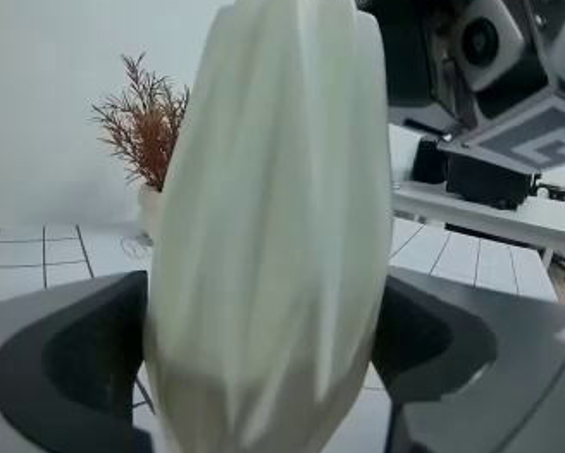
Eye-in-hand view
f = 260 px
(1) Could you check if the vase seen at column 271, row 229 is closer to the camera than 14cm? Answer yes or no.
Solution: Yes.
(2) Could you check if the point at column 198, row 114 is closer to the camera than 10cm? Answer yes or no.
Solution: Yes.
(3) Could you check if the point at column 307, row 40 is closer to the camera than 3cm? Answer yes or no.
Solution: No.
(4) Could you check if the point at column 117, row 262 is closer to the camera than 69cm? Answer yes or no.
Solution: Yes.
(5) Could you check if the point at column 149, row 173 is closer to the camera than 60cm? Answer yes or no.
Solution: Yes.
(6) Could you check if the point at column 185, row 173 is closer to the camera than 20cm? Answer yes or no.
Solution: Yes.
